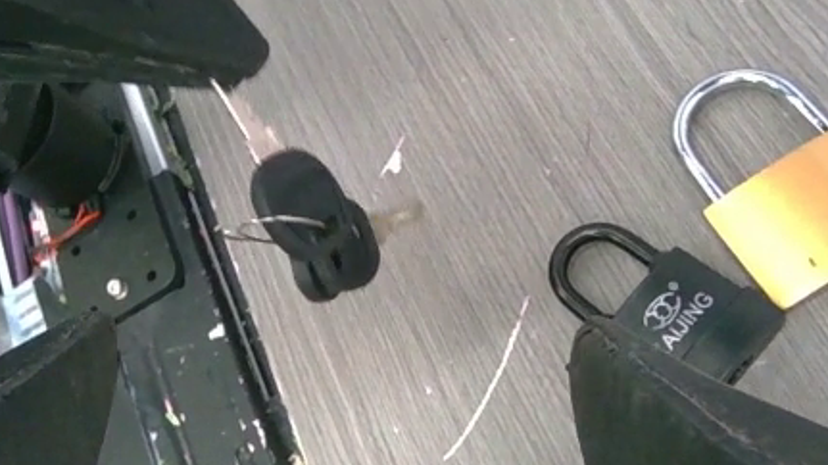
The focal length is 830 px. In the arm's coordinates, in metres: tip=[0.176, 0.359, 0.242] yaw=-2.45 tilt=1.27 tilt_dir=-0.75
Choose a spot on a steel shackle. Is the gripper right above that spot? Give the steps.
Steel shackle: at (727, 79)
Going straight down, the gripper lands at: (549, 457)
Gap right in the picture ~ 0.092 m
Gap up in the picture ~ 0.150 m
Picture right, in the arm's axes = (cos(yaw), sin(yaw)) = (cos(-2.45), sin(-2.45)) = (-0.770, -0.638)
Picture up, in the arm's axes = (-sin(yaw), cos(yaw)) = (0.638, -0.770)
Move = gap right * picture right + gap up * picture up = 0.092 * (-0.770, -0.638) + 0.150 * (0.638, -0.770) = (0.025, -0.174) m
New position = tip + move = (0.176, 0.359) + (0.025, -0.174) = (0.201, 0.185) m
Length of the move = sqrt(0.025**2 + (-0.174)**2) = 0.176 m
Lined up (within 0.02 m)? 0.176 >= 0.02, so no
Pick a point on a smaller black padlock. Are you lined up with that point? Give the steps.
Smaller black padlock: at (706, 318)
Going straight down, the gripper lands at: (549, 457)
Gap right in the picture ~ 0.067 m
Gap up in the picture ~ 0.045 m
Picture right, in the arm's axes = (cos(yaw), sin(yaw)) = (cos(-2.45), sin(-2.45)) = (-0.770, -0.638)
Picture up, in the arm's axes = (-sin(yaw), cos(yaw)) = (0.638, -0.770)
Move = gap right * picture right + gap up * picture up = 0.067 * (-0.770, -0.638) + 0.045 * (0.638, -0.770) = (-0.023, -0.077) m
New position = tip + move = (0.176, 0.359) + (-0.023, -0.077) = (0.153, 0.282) m
Length of the move = sqrt((-0.023)**2 + (-0.077)**2) = 0.080 m
Lined up (within 0.02 m)? 0.080 >= 0.02, so no
